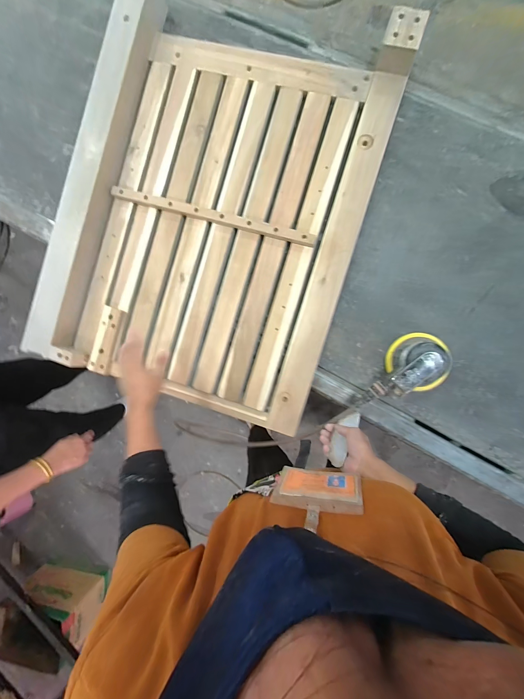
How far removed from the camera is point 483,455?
55.6 centimetres

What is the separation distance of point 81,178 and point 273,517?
0.767 meters

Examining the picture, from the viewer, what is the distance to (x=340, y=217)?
60.8cm

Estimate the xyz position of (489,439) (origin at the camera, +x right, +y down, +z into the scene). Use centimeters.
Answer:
(47.9, 19.2, 56.4)

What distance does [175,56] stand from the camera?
2.243 feet

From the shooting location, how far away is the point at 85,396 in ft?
4.907

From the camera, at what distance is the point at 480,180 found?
0.598 meters

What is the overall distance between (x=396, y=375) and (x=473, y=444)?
0.807 ft

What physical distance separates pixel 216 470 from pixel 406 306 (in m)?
1.166

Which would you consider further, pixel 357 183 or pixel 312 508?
pixel 357 183

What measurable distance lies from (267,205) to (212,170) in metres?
0.152

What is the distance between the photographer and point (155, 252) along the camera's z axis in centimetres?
66.0

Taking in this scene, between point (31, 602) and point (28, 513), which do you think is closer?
point (31, 602)

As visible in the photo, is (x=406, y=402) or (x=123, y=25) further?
(x=123, y=25)

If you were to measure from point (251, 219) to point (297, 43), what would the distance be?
42.2 cm

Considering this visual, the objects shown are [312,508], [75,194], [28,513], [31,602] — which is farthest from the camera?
[28,513]

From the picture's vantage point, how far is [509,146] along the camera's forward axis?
0.600 metres

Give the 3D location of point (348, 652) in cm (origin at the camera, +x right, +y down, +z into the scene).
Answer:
(2.0, 6.9, 5.8)

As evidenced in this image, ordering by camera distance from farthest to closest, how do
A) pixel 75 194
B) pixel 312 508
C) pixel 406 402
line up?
1. pixel 75 194
2. pixel 406 402
3. pixel 312 508

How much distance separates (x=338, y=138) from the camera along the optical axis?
61.9 centimetres

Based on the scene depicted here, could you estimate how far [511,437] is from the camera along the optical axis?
56.1cm

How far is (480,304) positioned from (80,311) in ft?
2.916

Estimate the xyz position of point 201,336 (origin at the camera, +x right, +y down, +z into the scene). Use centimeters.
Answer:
(-13.6, -2.5, 62.9)
